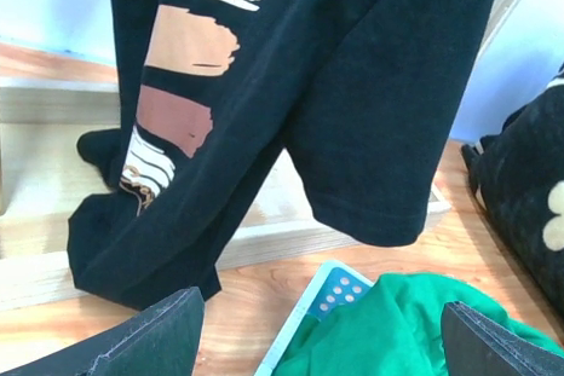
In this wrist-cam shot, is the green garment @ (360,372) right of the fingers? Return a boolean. True
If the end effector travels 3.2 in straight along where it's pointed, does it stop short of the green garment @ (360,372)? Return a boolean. False
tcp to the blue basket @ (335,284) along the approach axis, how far Around 20.0 cm forward.
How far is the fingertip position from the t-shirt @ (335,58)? 13.2 cm from the fingertips.
